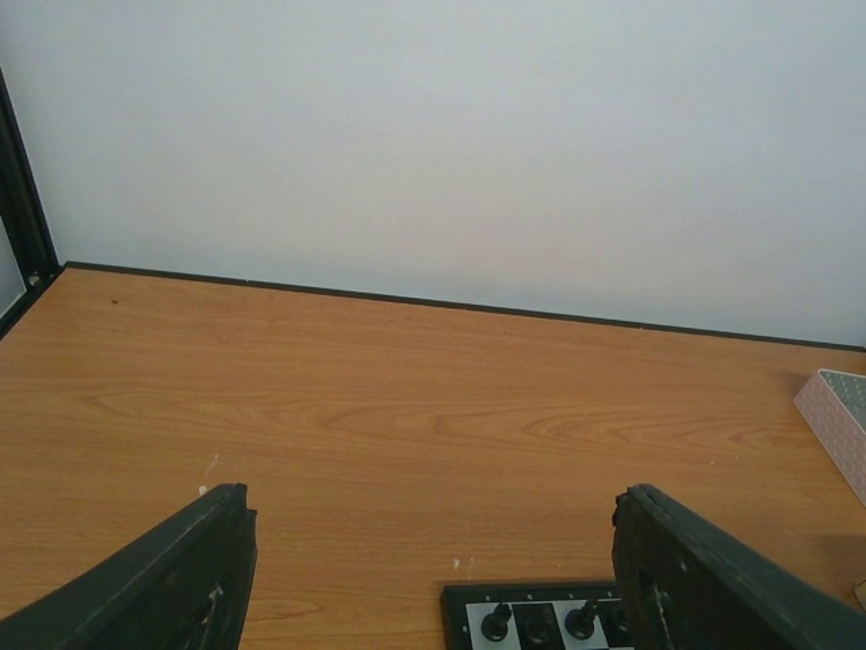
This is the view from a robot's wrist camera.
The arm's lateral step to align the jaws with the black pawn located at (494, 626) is 41 millimeters to the right.
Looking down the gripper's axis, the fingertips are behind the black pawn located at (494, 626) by 165 millimeters.
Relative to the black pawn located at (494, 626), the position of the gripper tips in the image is higher.
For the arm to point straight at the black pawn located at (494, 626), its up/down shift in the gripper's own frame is 258 millimeters down.
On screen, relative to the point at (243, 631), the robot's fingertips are higher.
